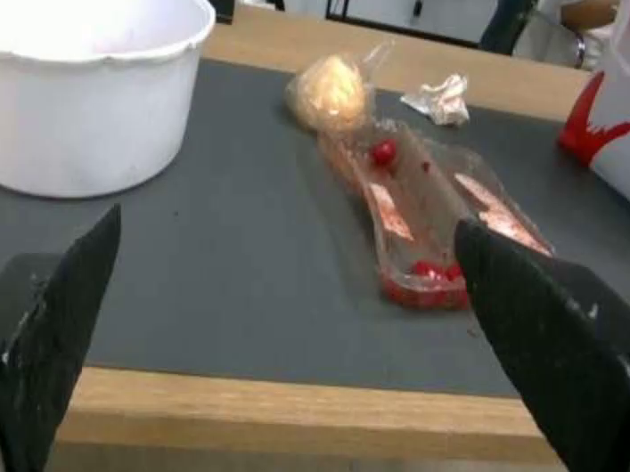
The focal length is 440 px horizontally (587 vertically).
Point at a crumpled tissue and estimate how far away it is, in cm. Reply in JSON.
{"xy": [440, 99], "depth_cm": 54.0}
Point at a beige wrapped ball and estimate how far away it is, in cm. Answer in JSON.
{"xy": [330, 90], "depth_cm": 44.7}
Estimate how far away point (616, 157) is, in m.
0.483
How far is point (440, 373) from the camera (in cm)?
27.5
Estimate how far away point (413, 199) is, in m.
0.394
